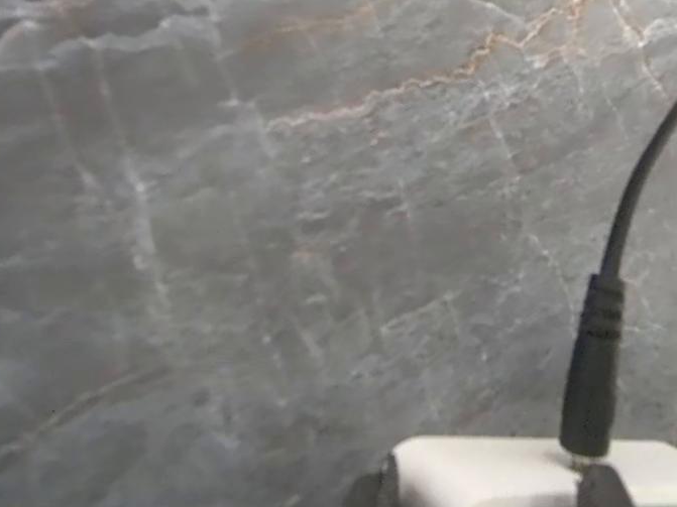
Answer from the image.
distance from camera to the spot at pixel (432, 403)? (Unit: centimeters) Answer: 11.5 cm
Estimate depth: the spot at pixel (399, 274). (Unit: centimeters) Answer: 11.1 cm
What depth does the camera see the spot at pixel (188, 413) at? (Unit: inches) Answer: 4.0 in
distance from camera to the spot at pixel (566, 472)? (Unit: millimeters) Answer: 103 mm
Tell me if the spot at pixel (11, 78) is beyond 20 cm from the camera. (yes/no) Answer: No
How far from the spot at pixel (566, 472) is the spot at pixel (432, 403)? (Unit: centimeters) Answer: 2.3 cm
